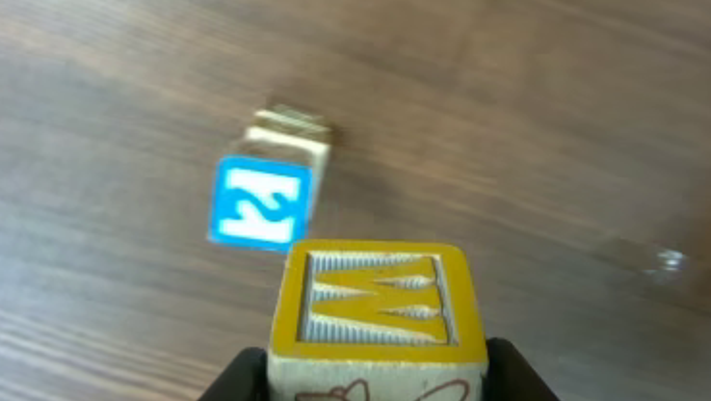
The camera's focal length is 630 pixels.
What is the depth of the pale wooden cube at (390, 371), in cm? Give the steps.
Physical size ≈ 2.9 cm
Edge pixels: (268, 371), (484, 371)
Apparent size = 484 - 268 = 216 px
Distance = focal length · physical size / apparent size = 630 · 2.9 / 216 = 8.5 cm
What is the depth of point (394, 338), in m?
0.089
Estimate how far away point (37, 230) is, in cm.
29.0
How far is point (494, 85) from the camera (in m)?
0.292
